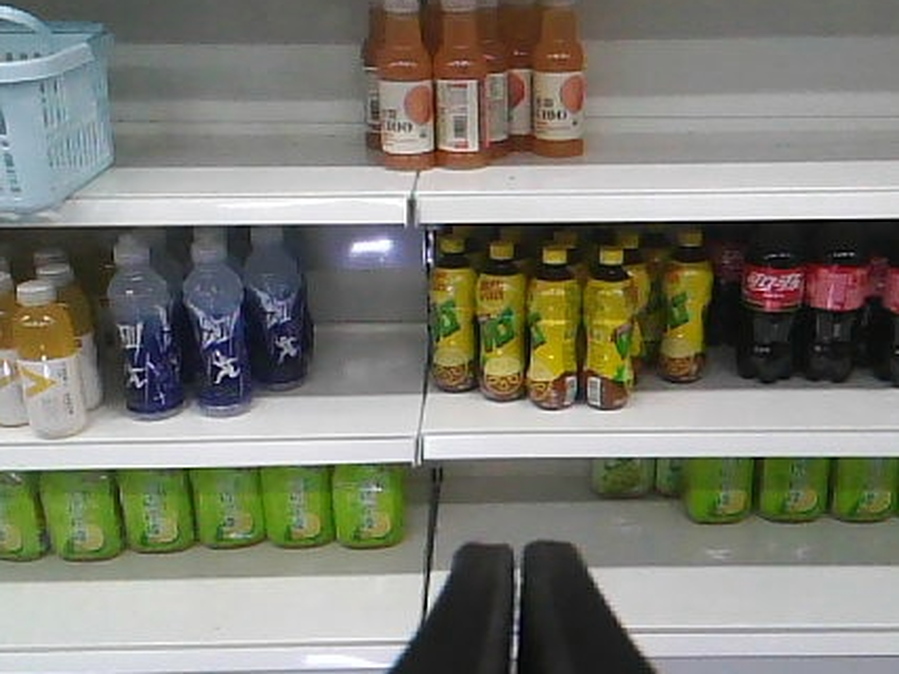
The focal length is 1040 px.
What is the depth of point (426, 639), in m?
0.096
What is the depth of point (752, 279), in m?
1.167
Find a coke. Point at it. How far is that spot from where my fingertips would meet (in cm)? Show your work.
Where the fingertips would meet: pixel (515, 619), depth: about 12.0 cm
Coke: pixel (775, 260), depth: about 116.2 cm
Ahead = object depth - fingertip depth = 116.2 - 12.0 = 104.2 cm
Right of the fingertips: about 29.0 cm
Down from the fingertips: about -14.1 cm
Straight-line distance = sqrt(ahead^2 + right^2 + down^2) = sqrt(104.2^2 + 29.0^2 + (-14.1)^2) = 109.1 cm
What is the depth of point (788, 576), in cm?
125.0
